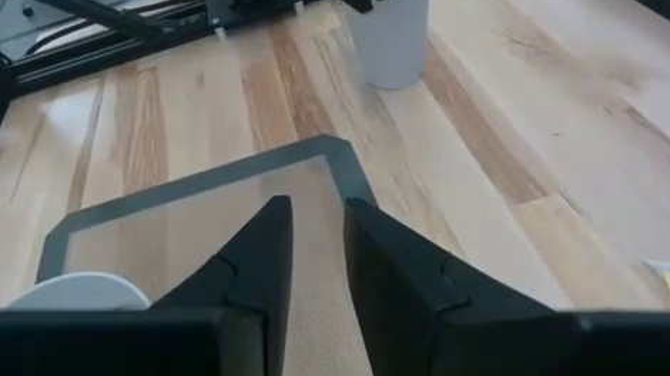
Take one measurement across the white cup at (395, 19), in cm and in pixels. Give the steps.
Real span ≈ 6.9 cm
Endpoints: (343, 15), (426, 22)
Span in pixels = √((426 - 343)² + (22 - 15)²) = 83 px
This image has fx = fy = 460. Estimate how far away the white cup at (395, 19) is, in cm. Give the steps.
Depth = focal length × real span / span in pixels = 460 × 6.9 / 83 = 38.2 cm
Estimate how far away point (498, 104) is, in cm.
40.2
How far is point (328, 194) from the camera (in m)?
0.38
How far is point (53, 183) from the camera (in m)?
0.48
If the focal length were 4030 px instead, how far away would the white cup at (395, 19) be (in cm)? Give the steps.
Depth = focal length × real span / span in pixels = 4030 × 6.9 / 83 = 335.0 cm
